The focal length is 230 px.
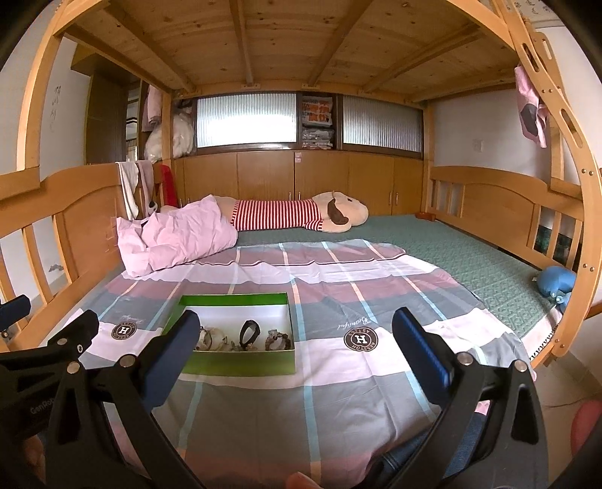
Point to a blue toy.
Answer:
(557, 281)

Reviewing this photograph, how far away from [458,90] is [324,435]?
5.502ft

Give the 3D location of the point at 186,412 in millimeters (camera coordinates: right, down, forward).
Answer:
(-192, 292, 289)

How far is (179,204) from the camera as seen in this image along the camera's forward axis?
1.444m

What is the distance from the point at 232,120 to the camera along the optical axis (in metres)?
1.391

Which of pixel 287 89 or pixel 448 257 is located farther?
pixel 287 89

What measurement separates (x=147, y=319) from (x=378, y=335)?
607 millimetres

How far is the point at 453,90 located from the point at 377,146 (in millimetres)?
751

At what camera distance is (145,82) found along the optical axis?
112.2cm

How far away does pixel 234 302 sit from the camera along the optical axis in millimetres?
553

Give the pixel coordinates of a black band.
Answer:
[250, 330]

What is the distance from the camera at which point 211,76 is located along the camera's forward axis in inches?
40.96

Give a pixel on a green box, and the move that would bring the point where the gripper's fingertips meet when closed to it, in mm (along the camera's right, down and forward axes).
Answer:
(240, 364), offset (-105, 181, 245)

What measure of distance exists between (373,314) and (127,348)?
0.636m

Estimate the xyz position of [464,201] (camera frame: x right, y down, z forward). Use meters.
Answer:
(1.119, -0.291, 1.239)

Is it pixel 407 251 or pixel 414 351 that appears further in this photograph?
pixel 407 251

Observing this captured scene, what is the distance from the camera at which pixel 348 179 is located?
1.572 meters

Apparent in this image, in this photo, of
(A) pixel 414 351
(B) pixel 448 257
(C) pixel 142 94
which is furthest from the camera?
(C) pixel 142 94

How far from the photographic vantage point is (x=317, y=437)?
0.265 m

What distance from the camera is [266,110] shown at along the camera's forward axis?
140.3cm
